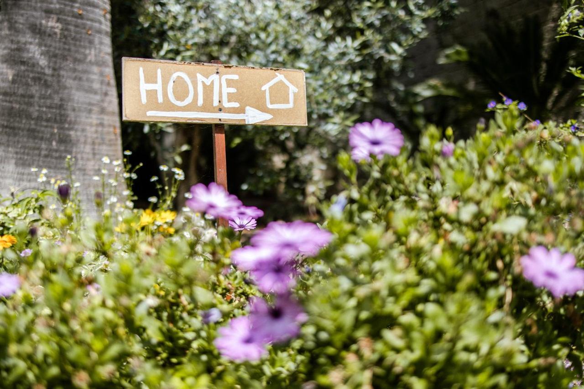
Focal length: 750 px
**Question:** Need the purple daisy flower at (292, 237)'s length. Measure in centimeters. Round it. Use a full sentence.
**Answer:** The object referred to as the purple daisy flower at (292, 237) is roughly 6 cm long.

